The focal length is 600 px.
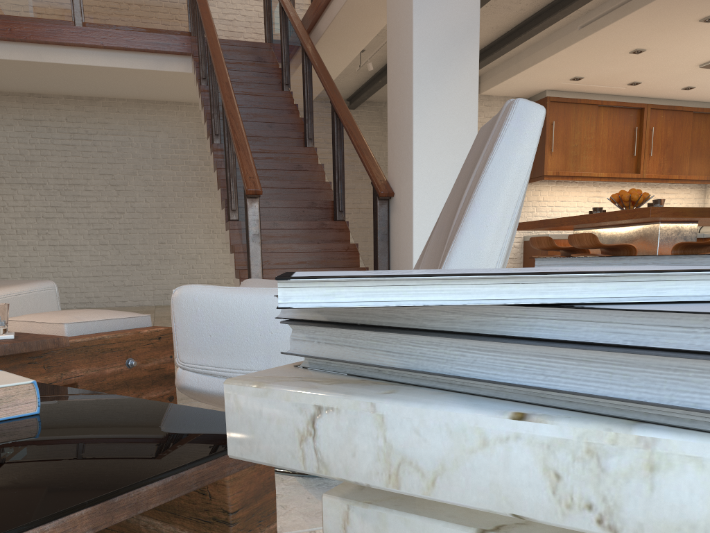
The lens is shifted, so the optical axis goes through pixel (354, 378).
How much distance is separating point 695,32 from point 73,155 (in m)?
7.66

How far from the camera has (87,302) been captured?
28.5 feet

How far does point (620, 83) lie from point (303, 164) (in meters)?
4.95

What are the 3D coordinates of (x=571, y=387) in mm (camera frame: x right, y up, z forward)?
(109, -4, 303)

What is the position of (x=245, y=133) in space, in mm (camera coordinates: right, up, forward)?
(-779, 1740, 4286)

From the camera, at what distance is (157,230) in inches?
347

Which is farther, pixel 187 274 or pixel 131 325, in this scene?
pixel 187 274

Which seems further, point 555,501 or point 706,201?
point 706,201

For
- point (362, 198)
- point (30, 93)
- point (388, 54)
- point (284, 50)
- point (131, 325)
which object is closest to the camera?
point (131, 325)

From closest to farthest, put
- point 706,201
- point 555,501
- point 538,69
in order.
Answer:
point 555,501 < point 538,69 < point 706,201

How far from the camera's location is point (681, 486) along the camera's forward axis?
0.27 metres

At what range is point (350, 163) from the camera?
4761 millimetres

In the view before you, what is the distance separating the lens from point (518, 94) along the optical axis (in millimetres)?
8356

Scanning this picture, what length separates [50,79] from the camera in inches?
294

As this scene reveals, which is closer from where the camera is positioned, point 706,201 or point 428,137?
point 428,137

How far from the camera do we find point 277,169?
5548 millimetres

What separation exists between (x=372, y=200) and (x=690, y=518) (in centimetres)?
428

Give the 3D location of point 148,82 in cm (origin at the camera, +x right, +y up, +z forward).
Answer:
(-262, 376, 765)

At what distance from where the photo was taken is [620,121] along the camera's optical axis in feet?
28.2

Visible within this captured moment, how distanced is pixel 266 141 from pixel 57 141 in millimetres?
4003

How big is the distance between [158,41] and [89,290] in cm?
346

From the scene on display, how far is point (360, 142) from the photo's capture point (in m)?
4.49

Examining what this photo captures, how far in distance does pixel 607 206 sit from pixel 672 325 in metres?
10.0
